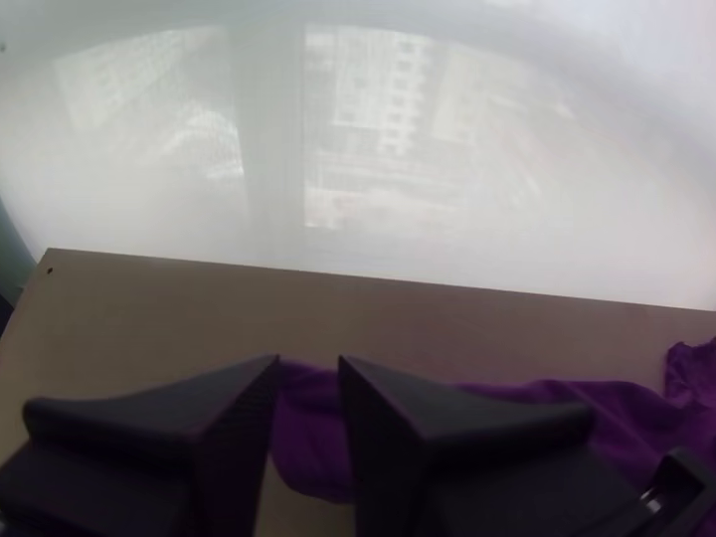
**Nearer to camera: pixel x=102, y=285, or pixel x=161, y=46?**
Pixel x=102, y=285

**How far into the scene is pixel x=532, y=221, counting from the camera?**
492 millimetres

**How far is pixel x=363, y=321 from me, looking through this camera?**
228 millimetres

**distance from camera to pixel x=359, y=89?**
363 millimetres

